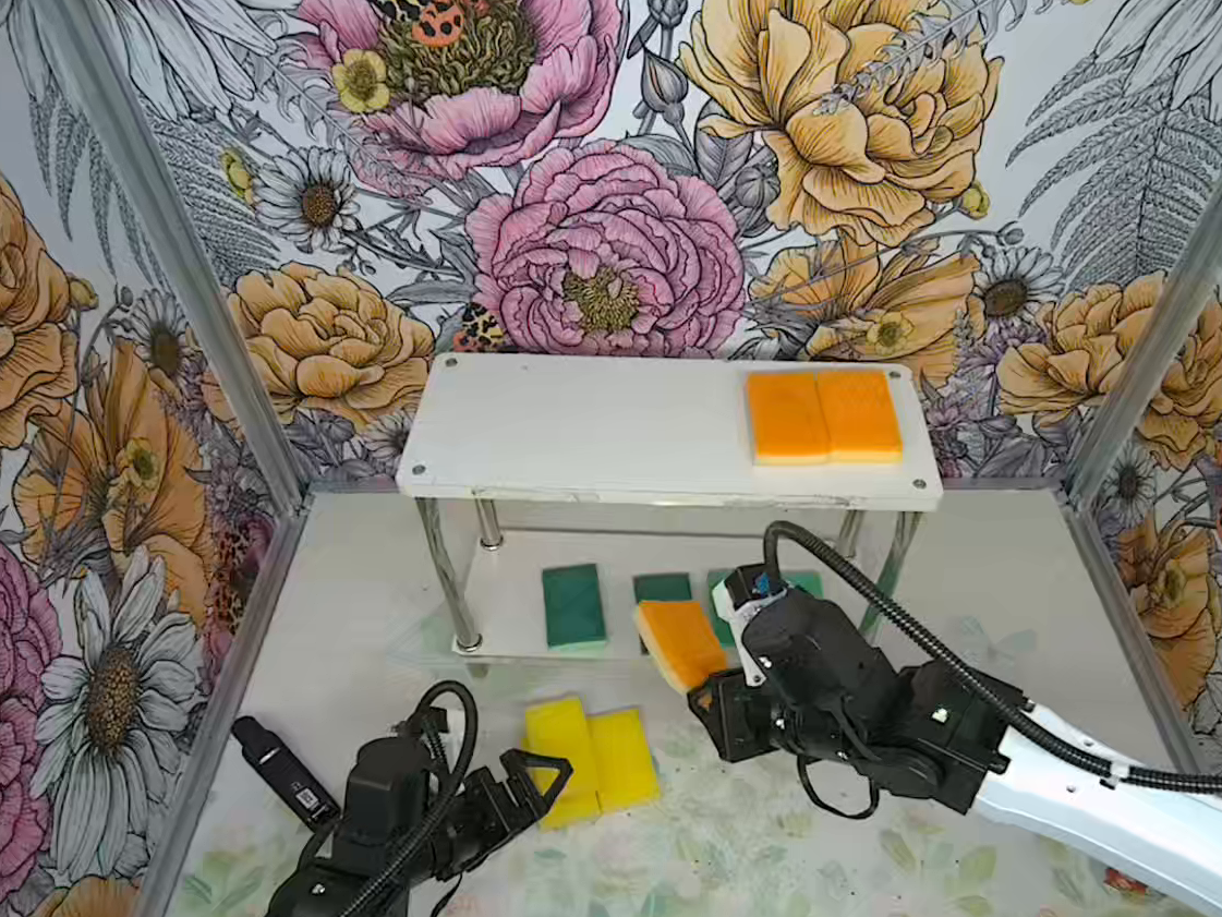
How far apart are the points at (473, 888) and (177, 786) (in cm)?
40.4
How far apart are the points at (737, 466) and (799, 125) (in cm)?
40.7
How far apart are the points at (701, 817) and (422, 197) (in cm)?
77.3
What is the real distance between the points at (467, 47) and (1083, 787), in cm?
86.6
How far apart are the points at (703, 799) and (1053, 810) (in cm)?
50.2
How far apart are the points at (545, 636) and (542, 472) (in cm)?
27.2
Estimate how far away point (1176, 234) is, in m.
1.00
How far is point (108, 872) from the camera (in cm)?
85.8
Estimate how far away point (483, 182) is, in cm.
94.4
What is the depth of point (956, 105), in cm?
88.7
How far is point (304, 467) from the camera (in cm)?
126.4
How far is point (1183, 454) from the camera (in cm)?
105.8
